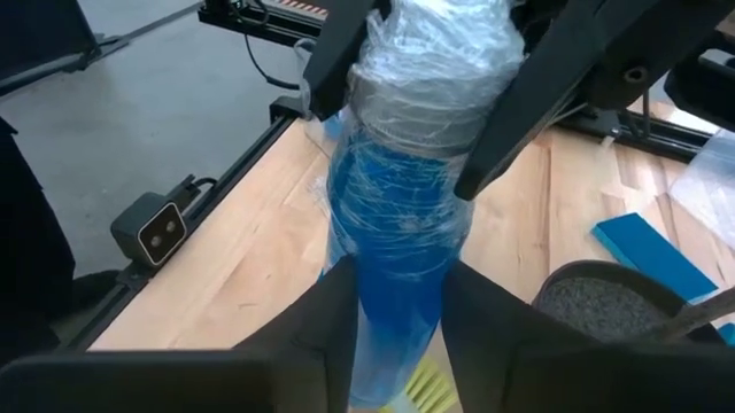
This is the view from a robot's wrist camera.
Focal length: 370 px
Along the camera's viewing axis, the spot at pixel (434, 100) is 7 cm out.
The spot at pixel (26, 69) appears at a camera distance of 185 cm.
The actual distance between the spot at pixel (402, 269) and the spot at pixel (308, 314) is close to 3 cm.
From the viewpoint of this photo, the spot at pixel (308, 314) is 7 cm away.
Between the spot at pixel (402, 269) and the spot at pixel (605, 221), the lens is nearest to the spot at pixel (402, 269).
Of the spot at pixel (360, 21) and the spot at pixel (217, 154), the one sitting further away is the spot at pixel (217, 154).
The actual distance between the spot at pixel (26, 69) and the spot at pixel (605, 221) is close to 253 cm.
